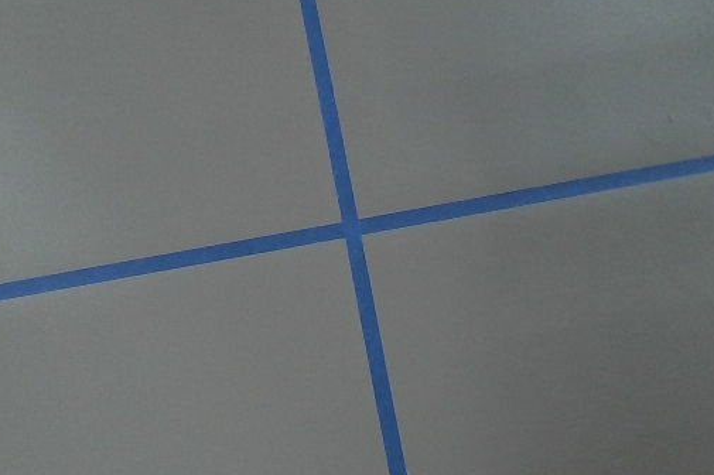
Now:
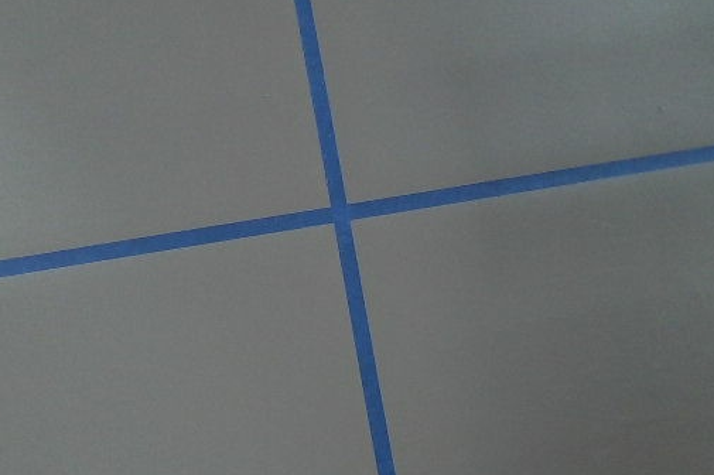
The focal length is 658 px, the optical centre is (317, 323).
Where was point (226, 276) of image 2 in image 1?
[240, 292]
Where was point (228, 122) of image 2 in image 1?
[239, 141]
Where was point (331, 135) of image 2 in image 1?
[341, 151]
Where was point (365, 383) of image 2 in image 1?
[378, 396]
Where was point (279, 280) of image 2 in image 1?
[291, 295]
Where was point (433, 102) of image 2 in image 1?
[441, 116]
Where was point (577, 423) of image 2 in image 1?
[591, 434]
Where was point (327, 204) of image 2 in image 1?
[338, 219]
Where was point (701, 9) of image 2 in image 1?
[710, 17]
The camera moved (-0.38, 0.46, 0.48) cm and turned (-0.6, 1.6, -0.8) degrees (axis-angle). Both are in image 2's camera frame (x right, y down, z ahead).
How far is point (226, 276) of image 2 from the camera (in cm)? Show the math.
Same point in image 1: (240, 292)
Lens distortion: small
Without the rotation = (240, 292) rotated by (0.6, -1.6, 0.8) degrees = (222, 284)
Shift in y = 284 - 276 = 8 px, too small to triangulate
Depth ~ 38.7 cm
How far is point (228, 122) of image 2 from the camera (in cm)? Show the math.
Same point in image 1: (239, 141)
Lens distortion: small
Without the rotation = (239, 141) rotated by (0.6, -1.6, 0.8) degrees = (223, 132)
Shift in y = 132 - 122 = 10 px
Pixels from centre = 132 - 323 = -191 px
Depth = (focal length * move down - pixels from centre * move ahead) / shift = (658 * 0.46 - (-191) * 0.48) / 10 = (302.68 - (-91.68)) / 10 = 394.36 / 10 = 39.4 cm
